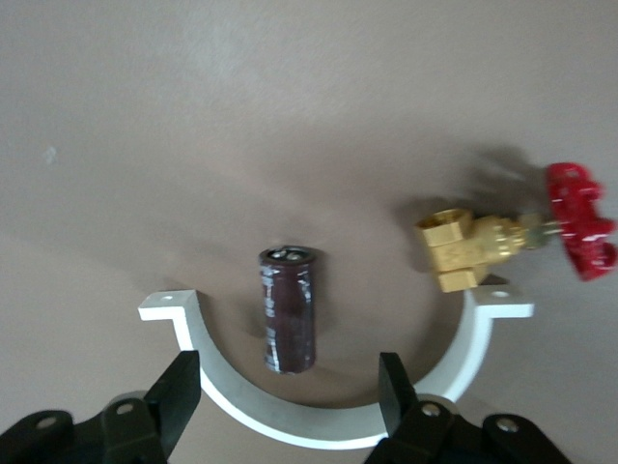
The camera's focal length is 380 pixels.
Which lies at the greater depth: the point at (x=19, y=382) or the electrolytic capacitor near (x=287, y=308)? point at (x=19, y=382)
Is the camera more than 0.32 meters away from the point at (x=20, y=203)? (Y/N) N
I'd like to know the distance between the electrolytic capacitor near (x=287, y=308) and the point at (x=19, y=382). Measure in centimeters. 20.8
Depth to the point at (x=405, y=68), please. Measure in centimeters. 17.2
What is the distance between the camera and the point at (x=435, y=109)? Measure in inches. 6.9
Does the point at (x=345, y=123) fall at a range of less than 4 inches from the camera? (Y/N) N
